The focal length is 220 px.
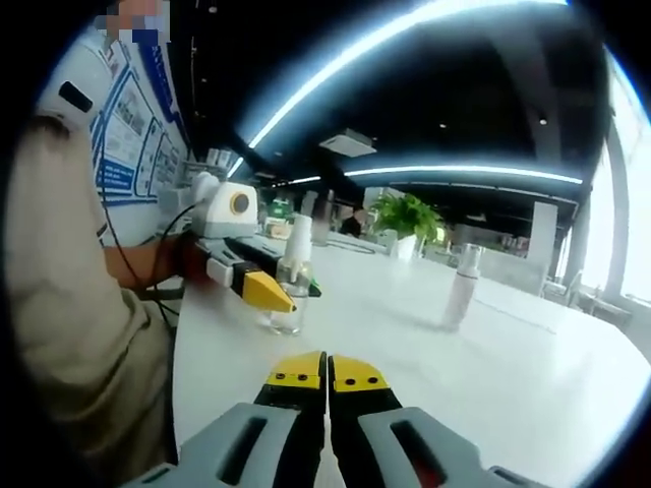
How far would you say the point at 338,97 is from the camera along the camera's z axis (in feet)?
8.643

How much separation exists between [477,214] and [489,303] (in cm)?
551.0

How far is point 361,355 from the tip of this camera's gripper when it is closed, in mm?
65

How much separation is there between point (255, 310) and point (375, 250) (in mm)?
1008

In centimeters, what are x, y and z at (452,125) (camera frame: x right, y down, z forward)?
(175.2, -186.7, 247.2)

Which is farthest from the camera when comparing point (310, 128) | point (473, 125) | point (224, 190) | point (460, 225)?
point (460, 225)

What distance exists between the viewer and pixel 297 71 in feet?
7.116

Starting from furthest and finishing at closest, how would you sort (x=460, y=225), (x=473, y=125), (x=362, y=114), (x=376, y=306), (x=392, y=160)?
(x=460, y=225) → (x=392, y=160) → (x=362, y=114) → (x=473, y=125) → (x=376, y=306)

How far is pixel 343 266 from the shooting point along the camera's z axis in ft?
1.872

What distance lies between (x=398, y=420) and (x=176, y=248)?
0.310 m

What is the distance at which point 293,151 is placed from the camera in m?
4.998

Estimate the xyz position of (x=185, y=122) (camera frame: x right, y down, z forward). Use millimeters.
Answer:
(-3179, -2752, 3195)

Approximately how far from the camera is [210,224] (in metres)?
0.206

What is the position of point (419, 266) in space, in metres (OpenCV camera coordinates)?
(0.367, 0.069, 0.879)

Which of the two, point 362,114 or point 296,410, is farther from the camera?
point 362,114

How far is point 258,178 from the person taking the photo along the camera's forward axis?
5.628 metres

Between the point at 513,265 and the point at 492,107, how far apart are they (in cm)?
227.6

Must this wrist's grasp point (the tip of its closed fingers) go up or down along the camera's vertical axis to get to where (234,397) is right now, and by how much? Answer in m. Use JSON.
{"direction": "down", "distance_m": 0.031}

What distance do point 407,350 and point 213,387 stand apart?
18.2 cm

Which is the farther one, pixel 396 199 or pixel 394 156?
pixel 394 156

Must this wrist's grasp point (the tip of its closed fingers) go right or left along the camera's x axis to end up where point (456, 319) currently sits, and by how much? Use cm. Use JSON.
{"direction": "right", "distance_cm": 15.2}

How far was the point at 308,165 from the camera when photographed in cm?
544.2

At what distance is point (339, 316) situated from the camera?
0.258 meters

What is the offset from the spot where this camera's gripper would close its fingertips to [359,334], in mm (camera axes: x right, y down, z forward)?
(16, 35, 92)

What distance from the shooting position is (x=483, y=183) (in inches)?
151.72

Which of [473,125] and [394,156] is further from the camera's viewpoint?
[394,156]

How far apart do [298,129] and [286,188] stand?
2126 millimetres
